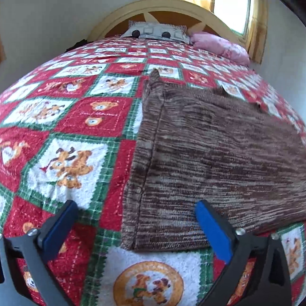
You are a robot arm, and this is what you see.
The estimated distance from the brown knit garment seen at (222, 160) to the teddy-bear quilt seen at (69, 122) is 0.19 m.
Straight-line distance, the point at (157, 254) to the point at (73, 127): 0.16 m.
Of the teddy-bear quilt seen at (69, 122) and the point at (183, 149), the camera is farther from the teddy-bear quilt seen at (69, 122).
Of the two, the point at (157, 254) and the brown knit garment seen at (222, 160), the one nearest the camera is the point at (157, 254).
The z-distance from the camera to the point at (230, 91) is 0.31 m.
